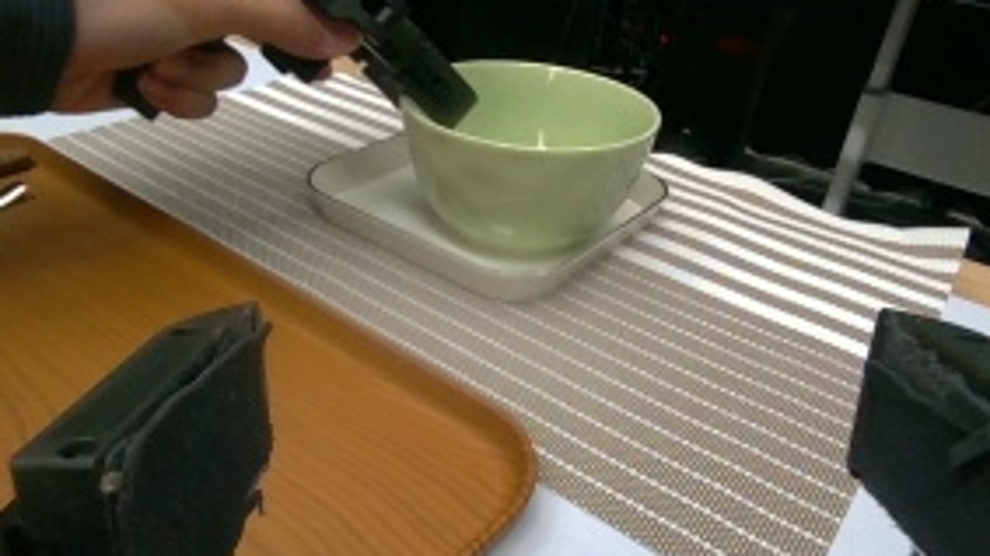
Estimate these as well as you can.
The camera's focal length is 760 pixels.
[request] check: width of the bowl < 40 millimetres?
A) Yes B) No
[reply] B
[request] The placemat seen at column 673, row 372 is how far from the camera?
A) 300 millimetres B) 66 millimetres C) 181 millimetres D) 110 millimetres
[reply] A
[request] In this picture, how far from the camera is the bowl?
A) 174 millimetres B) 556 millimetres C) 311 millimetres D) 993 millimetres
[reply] C
